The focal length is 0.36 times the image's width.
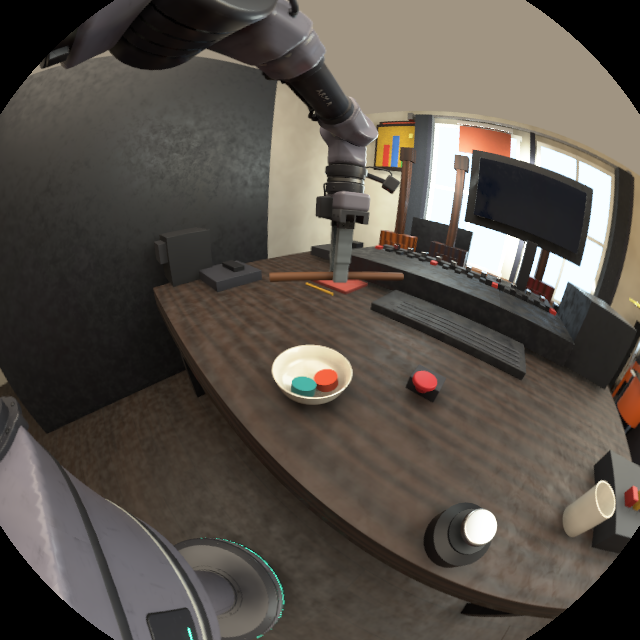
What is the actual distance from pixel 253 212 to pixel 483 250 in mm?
2835

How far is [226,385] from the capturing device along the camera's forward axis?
0.48 metres

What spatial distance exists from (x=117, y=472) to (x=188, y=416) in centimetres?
59.5

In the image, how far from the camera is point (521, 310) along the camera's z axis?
689mm

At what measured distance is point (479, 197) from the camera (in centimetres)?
86.3

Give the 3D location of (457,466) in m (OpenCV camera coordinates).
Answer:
(0.260, 0.277, 0.316)

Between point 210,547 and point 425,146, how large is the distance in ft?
13.33

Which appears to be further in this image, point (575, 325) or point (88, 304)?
point (88, 304)

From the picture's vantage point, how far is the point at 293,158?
2.59 metres

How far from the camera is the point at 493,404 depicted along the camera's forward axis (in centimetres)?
44.5

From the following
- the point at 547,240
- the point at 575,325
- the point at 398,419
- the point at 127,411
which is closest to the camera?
the point at 398,419

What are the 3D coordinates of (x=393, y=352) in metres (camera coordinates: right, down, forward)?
(0.213, 0.094, 0.635)

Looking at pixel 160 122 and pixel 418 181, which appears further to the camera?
pixel 418 181

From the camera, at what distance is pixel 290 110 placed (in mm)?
2152

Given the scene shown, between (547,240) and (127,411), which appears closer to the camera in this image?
(547,240)

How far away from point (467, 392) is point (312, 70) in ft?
2.27

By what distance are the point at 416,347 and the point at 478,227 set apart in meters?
2.81

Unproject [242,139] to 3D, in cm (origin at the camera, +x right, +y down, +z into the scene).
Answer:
(-50.4, -117.3, 110.6)

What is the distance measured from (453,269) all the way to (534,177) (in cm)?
71.4

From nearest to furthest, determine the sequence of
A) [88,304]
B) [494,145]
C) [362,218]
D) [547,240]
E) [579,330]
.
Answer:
1. [362,218]
2. [579,330]
3. [547,240]
4. [88,304]
5. [494,145]

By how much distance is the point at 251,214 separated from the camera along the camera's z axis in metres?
1.43

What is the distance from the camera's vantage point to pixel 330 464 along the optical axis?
0.34m

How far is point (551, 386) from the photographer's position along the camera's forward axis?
1.555 ft
